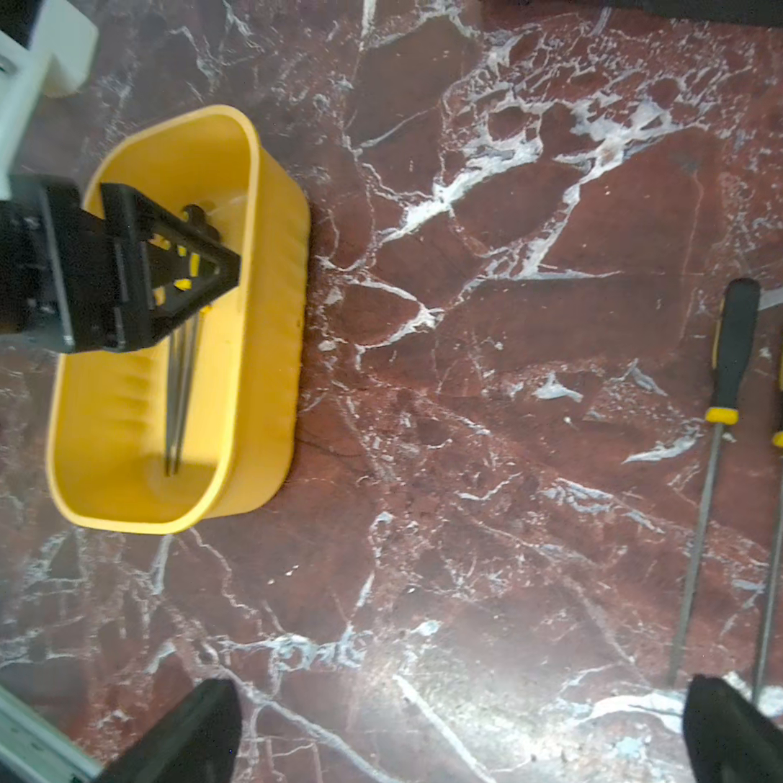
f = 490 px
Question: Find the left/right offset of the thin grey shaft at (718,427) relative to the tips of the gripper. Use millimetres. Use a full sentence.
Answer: The left/right displacement of the thin grey shaft at (718,427) relative to the tool tip is 117 mm right.

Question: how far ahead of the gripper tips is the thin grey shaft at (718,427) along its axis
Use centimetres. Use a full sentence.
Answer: Moving straight along its axis, the tool tip reaches the level of the thin grey shaft at (718,427) after 13.7 cm.

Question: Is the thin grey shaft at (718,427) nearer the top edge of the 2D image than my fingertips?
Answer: Yes.

